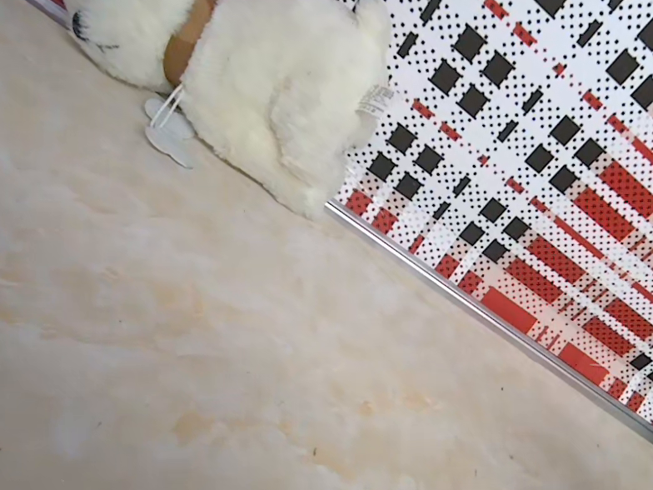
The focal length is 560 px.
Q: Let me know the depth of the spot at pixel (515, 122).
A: Approximately 49.4 cm.
